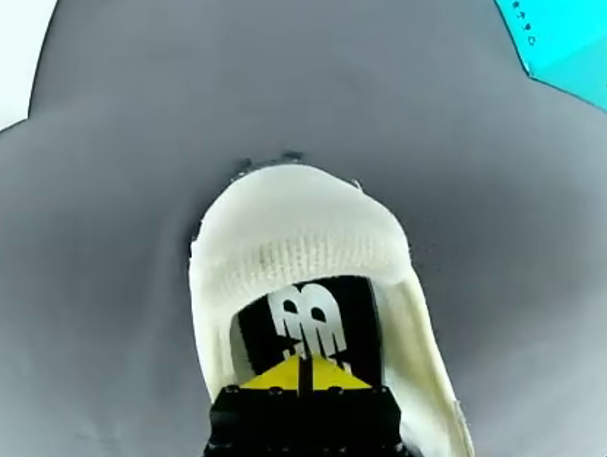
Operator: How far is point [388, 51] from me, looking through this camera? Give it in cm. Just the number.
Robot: 17.7
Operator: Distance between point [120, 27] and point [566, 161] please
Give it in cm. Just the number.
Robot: 38.3
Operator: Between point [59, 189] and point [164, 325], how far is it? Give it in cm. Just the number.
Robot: 10.8
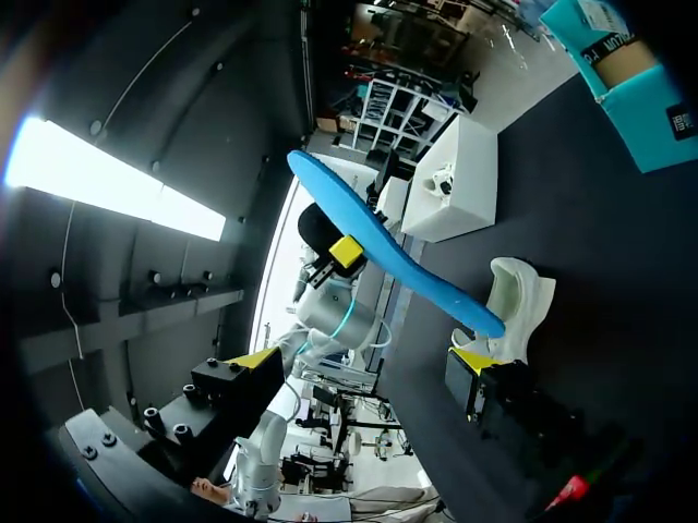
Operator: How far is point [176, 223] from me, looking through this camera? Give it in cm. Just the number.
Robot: 137.1
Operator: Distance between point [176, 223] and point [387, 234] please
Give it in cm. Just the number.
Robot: 200.2
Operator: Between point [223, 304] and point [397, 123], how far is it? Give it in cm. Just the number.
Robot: 473.3
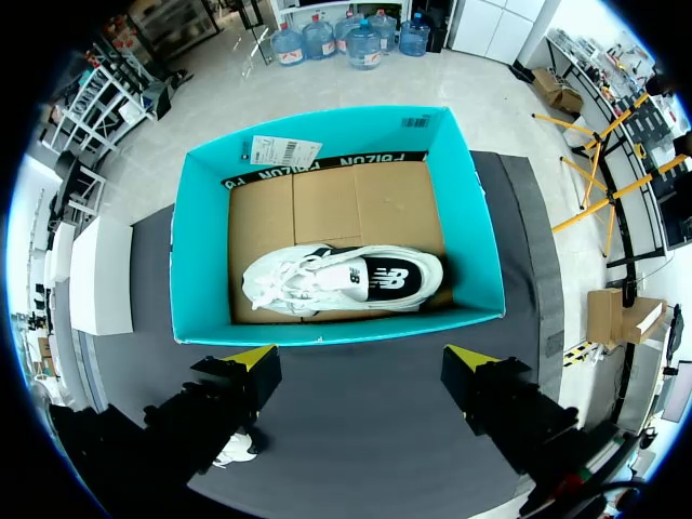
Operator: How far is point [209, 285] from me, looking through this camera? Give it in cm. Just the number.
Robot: 30.5
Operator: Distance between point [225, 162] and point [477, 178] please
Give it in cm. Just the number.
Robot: 38.0
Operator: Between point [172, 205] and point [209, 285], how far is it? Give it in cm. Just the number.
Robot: 30.9
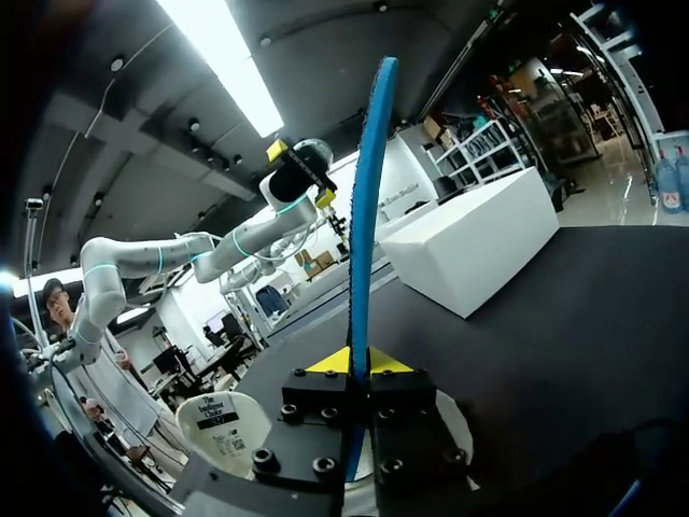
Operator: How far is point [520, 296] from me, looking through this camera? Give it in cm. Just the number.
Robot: 27.3
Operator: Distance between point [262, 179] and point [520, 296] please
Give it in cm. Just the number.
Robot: 534.6
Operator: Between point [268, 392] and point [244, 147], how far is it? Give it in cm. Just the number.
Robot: 404.9
